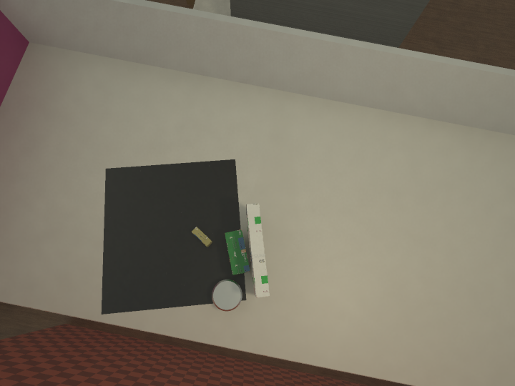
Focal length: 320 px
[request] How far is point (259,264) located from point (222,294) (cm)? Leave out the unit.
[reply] 17.7
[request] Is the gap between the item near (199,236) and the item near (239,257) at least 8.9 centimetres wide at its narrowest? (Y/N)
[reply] N
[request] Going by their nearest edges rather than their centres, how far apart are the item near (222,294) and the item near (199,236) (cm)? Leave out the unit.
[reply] 10.7
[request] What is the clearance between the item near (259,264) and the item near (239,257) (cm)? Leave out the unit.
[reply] 0.6
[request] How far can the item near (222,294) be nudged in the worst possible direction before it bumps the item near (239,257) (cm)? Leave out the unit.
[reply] 1.4
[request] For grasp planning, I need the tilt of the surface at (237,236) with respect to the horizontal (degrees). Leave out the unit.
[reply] 0
